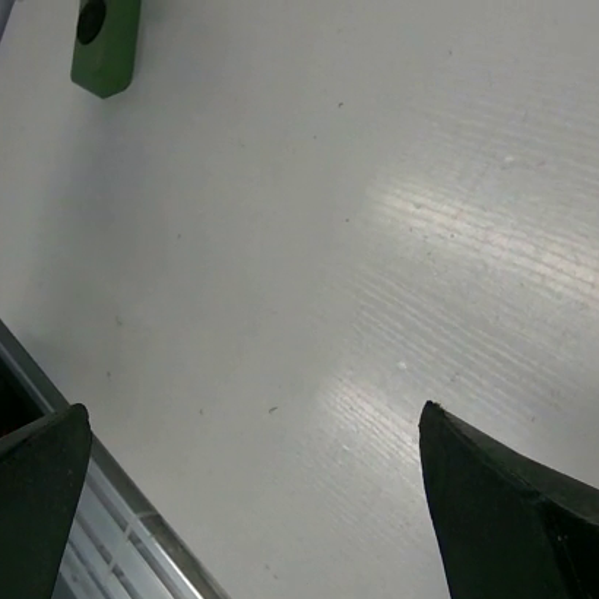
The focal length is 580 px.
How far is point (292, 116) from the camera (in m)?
0.35
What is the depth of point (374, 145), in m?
0.31
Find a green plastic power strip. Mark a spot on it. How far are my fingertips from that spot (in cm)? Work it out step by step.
Where the fingertips would meet: pixel (250, 418), depth ≈ 14.9 cm
Green plastic power strip: pixel (116, 47), depth ≈ 44.7 cm
Ahead = object depth - fingertip depth = 44.7 - 14.9 = 29.8 cm
Right of the fingertips ≈ -11.7 cm
Down from the fingertips ≈ -25.4 cm
Total distance = √(ahead² + right² + down²) = √(29.8² + (-11.7)² + (-25.4)²) = 40.9 cm
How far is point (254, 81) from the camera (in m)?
0.37
